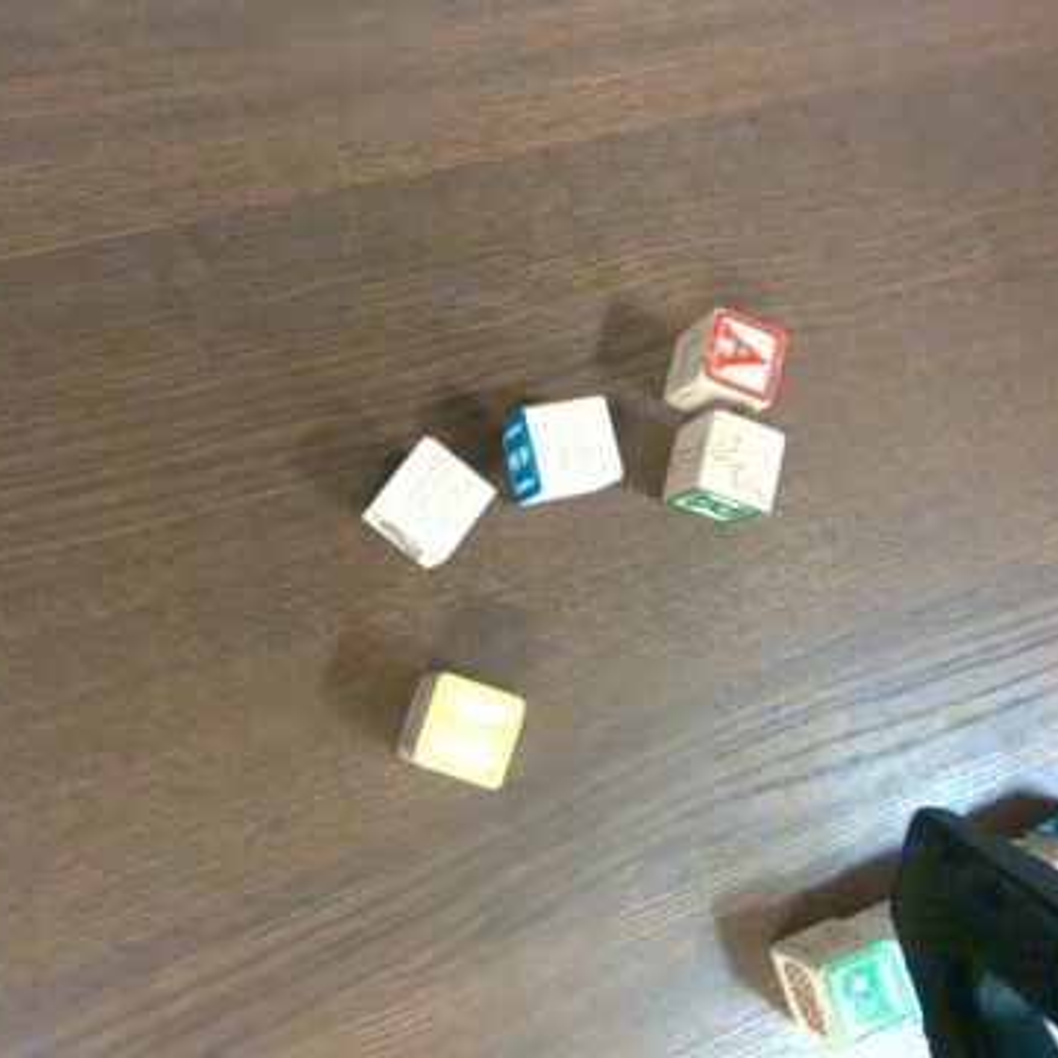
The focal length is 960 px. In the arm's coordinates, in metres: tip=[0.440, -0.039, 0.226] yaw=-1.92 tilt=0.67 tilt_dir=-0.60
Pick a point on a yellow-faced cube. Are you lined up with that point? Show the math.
Yellow-faced cube: at (468, 718)
Where the gripper would land if it went straight down: (292, 759)
Gap right in the picture ≈ 0.054 m
Gap up in the picture ≈ 0.014 m
Picture right, in the arm's axes = (cos(yaw), sin(yaw)) = (cos(-1.92), sin(-1.92)) = (-0.342, -0.940)
Picture up, in the arm's axes = (-sin(yaw), cos(yaw)) = (0.940, -0.342)
Move = gap right × picture right + gap up × picture up = 0.054 × (-0.342, -0.940) + 0.014 × (0.940, -0.342) = (-0.005, -0.056) m
Goal = tip + move = (0.440, -0.039) + (-0.005, -0.056) = (0.435, -0.095) m
Length of the move = √((-0.005)² + (-0.056)²) = 0.056 m
Lined up (within 0.02 m)? 0.056 ≥ 0.02, so no
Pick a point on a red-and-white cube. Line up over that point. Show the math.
Red-and-white cube: at (730, 351)
Where the gripper would land if it went straight down: (292, 759)
Gap right in the picture ≈ 0.152 m
Gap up in the picture ≈ 0.148 m
Picture right, in the arm's axes = (cos(yaw), sin(yaw)) = (cos(-1.92), sin(-1.92)) = (-0.342, -0.940)
Picture up, in the arm's axes = (-sin(yaw), cos(yaw)) = (0.940, -0.342)
Move = gap right × picture right + gap up × picture up = 0.152 × (-0.342, -0.940) + 0.148 × (0.940, -0.342) = (0.087, -0.193) m
Goal = tip + move = (0.440, -0.039) + (0.087, -0.193) = (0.527, -0.232) m
Length of the move = √(0.087² + (-0.193)²) = 0.212 m
Lined up before the move (within 0.02 m)? 0.212 ≥ 0.02, so no
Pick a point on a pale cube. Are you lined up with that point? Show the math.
Pale cube: at (427, 504)
Where the gripper would land if it went straight down: (292, 759)
Gap right in the picture ≈ 0.038 m
Gap up in the picture ≈ 0.084 m
Picture right, in the arm's axes = (cos(yaw), sin(yaw)) = (cos(-1.92), sin(-1.92)) = (-0.342, -0.940)
Picture up, in the arm's axes = (-sin(yaw), cos(yaw)) = (0.940, -0.342)
Move = gap right × picture right + gap up × picture up = 0.038 × (-0.342, -0.940) + 0.084 × (0.940, -0.342) = (0.066, -0.064) m
Goal = tip + move = (0.440, -0.039) + (0.066, -0.064) = (0.506, -0.103) m
Length of the move = √(0.066² + (-0.064)²) = 0.092 m
Lined up (within 0.02 m)? 0.092 ≥ 0.02, so no
